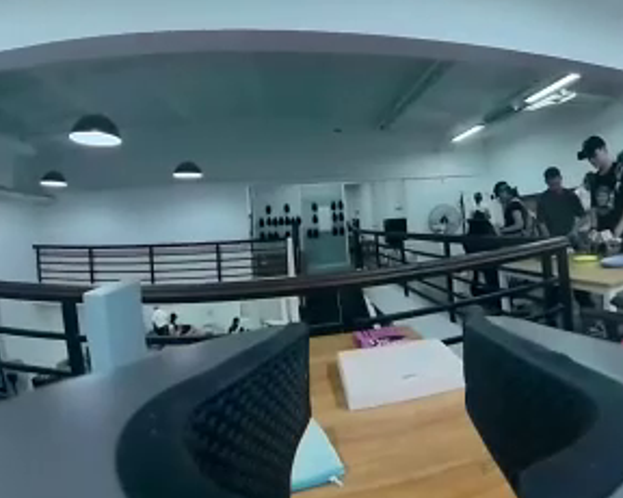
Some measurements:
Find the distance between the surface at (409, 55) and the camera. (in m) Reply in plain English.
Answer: Measured from the camera, the surface at (409, 55) is 1.508 metres away.
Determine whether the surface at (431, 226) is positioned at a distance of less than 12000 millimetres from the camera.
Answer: yes
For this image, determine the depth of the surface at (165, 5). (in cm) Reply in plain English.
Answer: The surface at (165, 5) sits 125.3 centimetres from the camera.
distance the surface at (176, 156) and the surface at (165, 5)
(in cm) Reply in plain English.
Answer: As the crow flies, the surface at (176, 156) to the surface at (165, 5) is 533.9 centimetres.
